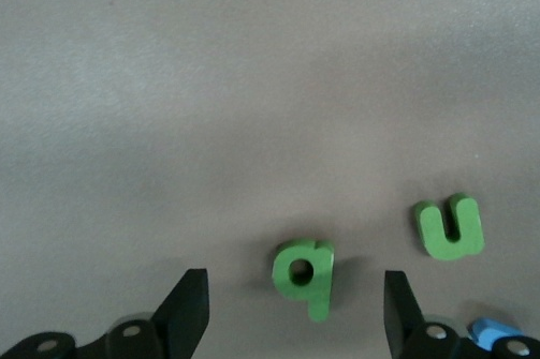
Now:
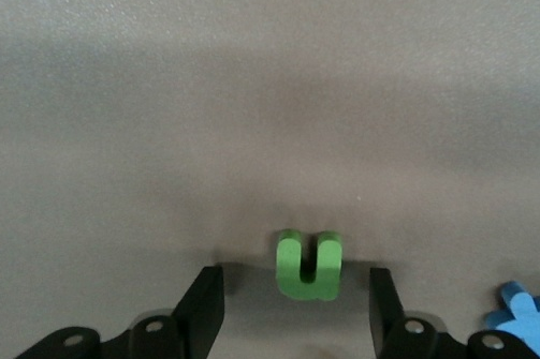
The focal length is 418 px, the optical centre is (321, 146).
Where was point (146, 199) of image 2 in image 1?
[291, 210]
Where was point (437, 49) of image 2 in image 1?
[511, 5]
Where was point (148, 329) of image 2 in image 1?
on the gripper
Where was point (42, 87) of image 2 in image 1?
[182, 138]
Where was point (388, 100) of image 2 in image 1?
[479, 62]
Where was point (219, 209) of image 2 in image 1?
[356, 200]
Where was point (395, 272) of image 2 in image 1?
[526, 214]
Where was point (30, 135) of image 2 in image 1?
[181, 182]
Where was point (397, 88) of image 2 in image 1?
[484, 49]
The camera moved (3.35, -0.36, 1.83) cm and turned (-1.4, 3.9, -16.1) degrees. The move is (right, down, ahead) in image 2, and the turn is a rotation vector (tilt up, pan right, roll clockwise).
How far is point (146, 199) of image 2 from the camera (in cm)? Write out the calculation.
Match in image 1: (291, 210)
Lens distortion: small
Corrected for the turn = (291, 210) rotated by (1.4, -3.9, 16.1) degrees = (247, 185)
Parallax in x = 247 − 146 = 101 px
Pixels from centre = 247 − 321 = -74 px
Depth = (focal length × move right − pixels from centre × move ahead) / parallax = (418 × 3.35 − (-74) × 1.83) / 101 = (1400.3 − (-135.42)) / 101 = 1535.72 / 101 = 15.2 cm
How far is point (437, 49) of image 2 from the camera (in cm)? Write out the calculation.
Match in image 1: (511, 5)
Lens distortion: small
Corrected for the turn = (511, 5) rotated by (1.4, -3.9, 16.1) degrees = (511, 51)
Parallax in x = 511 − 437 = 74 px
Pixels from centre = 511 − 321 = 190 px
Depth = (focal length × move right − pixels from centre × move ahead) / parallax = (418 × 3.35 − 190 × 1.83) / 74 = (1400.3 − 347.7) / 74 = 1052.6 / 74 = 14.2 cm
